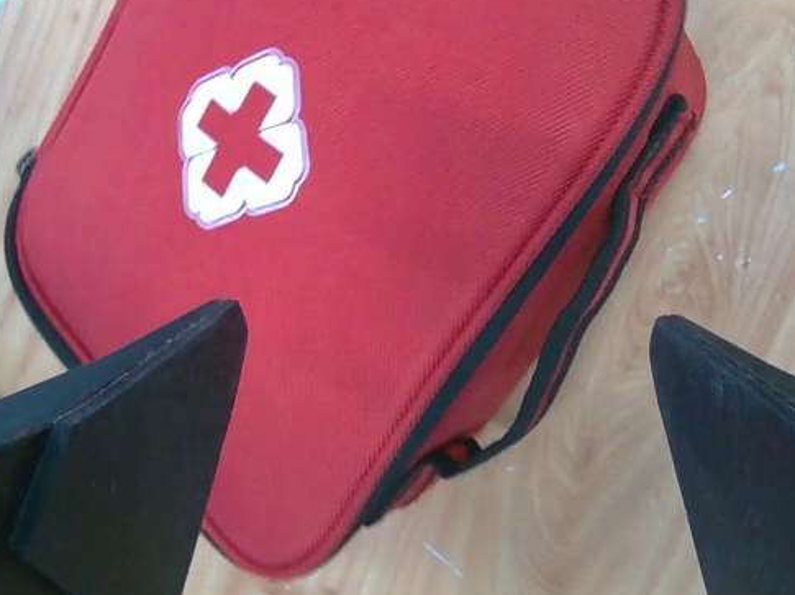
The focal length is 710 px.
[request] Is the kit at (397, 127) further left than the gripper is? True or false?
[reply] True
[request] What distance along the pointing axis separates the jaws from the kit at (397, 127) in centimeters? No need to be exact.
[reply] Around 9 centimetres
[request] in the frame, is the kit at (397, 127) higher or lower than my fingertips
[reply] Higher
